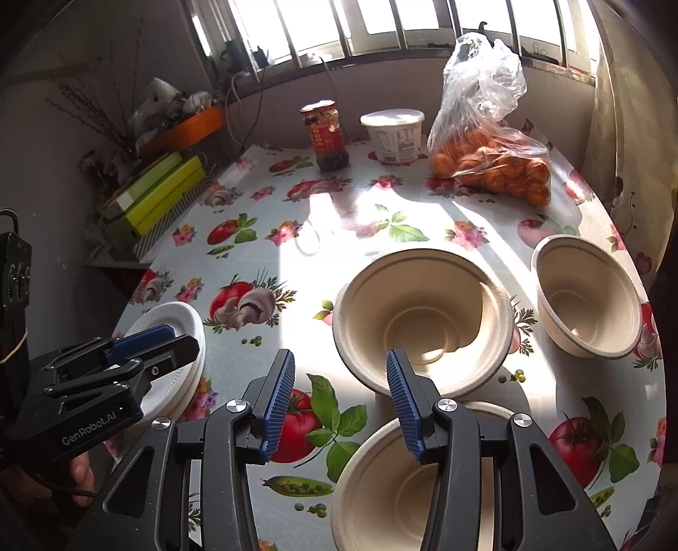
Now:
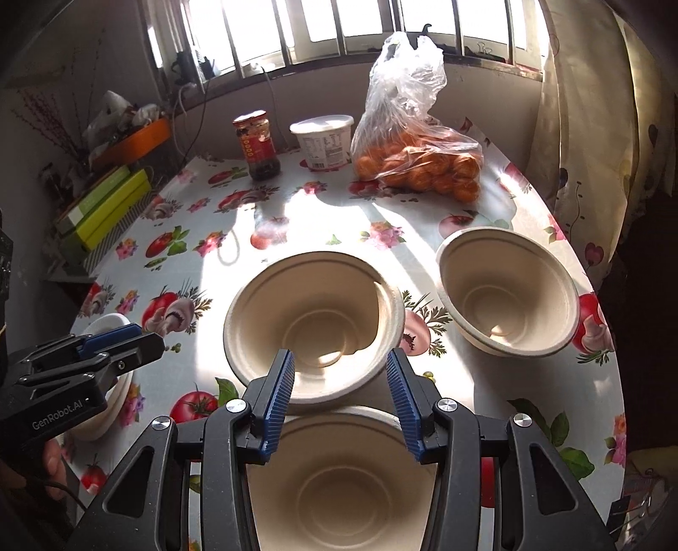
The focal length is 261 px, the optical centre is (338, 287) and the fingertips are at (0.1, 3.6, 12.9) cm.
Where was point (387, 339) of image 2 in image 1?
[497, 338]
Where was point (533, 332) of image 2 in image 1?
[602, 336]
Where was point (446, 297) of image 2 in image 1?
[545, 300]
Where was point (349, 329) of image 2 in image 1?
[450, 327]
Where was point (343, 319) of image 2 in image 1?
[442, 316]
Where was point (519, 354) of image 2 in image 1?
[602, 355]
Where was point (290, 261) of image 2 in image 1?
[396, 256]
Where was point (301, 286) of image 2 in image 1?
[404, 282]
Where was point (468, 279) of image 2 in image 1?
[551, 284]
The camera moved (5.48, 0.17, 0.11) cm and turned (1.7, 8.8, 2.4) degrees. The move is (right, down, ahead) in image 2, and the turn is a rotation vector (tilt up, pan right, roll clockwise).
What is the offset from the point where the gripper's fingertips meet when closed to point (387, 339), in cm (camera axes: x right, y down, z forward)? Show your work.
Same point in image 1: (497, 338)
Lens distortion: too large to triangulate
Depth ~ 16.4 cm
Right of the camera = (x - centre x) * depth / focal length = (387 - 338) * 16.4 / 261 = 3.1 cm
Down from the camera = (y - centre y) * depth / focal length = (339 - 287) * 16.4 / 261 = 3.3 cm
From the fingertips = (right, down, depth) - fingertips = (3.1, 3.3, 16.4) - (0.1, 3.6, 12.9) = (3.0, -0.3, 3.5) cm
If I closed now, would that point be between the fingertips? no
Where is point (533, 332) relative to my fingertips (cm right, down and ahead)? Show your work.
Same point in image 1: (602, 336)
Lens distortion: too large to triangulate
Depth ~ 17.5 cm
Right of the camera ~ 16.7 cm
Down from the camera ~ 3.9 cm
From the fingertips = (right, down, depth) - fingertips = (16.7, 3.9, 17.5) - (0.1, 3.6, 12.9) = (16.6, 0.3, 4.6) cm
If I closed now, would that point be between the fingertips? no
